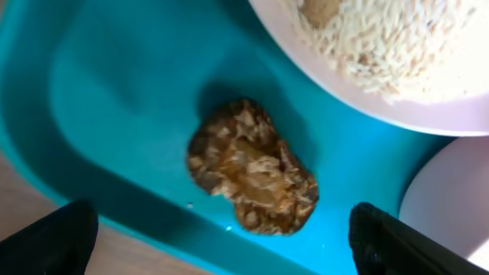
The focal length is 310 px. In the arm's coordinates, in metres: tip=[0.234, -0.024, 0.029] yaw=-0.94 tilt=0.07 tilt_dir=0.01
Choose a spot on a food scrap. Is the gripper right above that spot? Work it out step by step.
Food scrap: at (252, 167)
Going straight down, the gripper lands at: (220, 175)
Offset right in the picture ≈ 0.012 m
Offset up in the picture ≈ 0.003 m
Picture right, in the arm's axes = (cos(yaw), sin(yaw)) = (cos(-0.94), sin(-0.94)) = (0.590, -0.808)
Picture up, in the arm's axes = (-sin(yaw), cos(yaw)) = (0.808, 0.590)
Move = offset right × picture right + offset up × picture up = 0.012 × (0.590, -0.808) + 0.003 × (0.808, 0.590) = (0.010, -0.008) m
Goal = tip + move = (0.234, -0.024) + (0.010, -0.008) = (0.244, -0.032) m
Length of the move = √(0.010² + (-0.008)²) = 0.013 m
Lined up (within 0.02 m)? 0.013 < 0.02, so yes
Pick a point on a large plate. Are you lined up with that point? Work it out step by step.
Large plate: at (449, 100)
Going straight down, the gripper lands at: (220, 175)
Offset right in the picture ≈ 0.090 m
Offset up in the picture ≈ 0.025 m
Picture right, in the arm's axes = (cos(yaw), sin(yaw)) = (cos(-0.94), sin(-0.94)) = (0.590, -0.808)
Picture up, in the arm's axes = (-sin(yaw), cos(yaw)) = (0.808, 0.590)
Move = offset right × picture right + offset up × picture up = 0.090 × (0.590, -0.808) + 0.025 × (0.808, 0.590) = (0.073, -0.058) m
Goal = tip + move = (0.234, -0.024) + (0.073, -0.058) = (0.307, -0.082) m
Length of the move = √(0.073² + (-0.058)²) = 0.093 m
Lined up (within 0.02 m)? 0.093 ≥ 0.02, so no
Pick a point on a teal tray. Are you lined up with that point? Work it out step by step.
Teal tray: at (102, 77)
Going straight down, the gripper lands at: (220, 175)
Offset right in the picture ≈ -0.044 m
Offset up in the picture ≈ 0.032 m
Picture right, in the arm's axes = (cos(yaw), sin(yaw)) = (cos(-0.94), sin(-0.94)) = (0.590, -0.808)
Picture up, in the arm's axes = (-sin(yaw), cos(yaw)) = (0.808, 0.590)
Move = offset right × picture right + offset up × picture up = -0.044 × (0.590, -0.808) + 0.032 × (0.808, 0.590) = (0.000, 0.054) m
Goal = tip + move = (0.234, -0.024) + (0.000, 0.054) = (0.234, 0.030) m
Length of the move = √(0.000² + 0.054²) = 0.054 m
Lined up (within 0.02 m)? 0.054 ≥ 0.02, so no
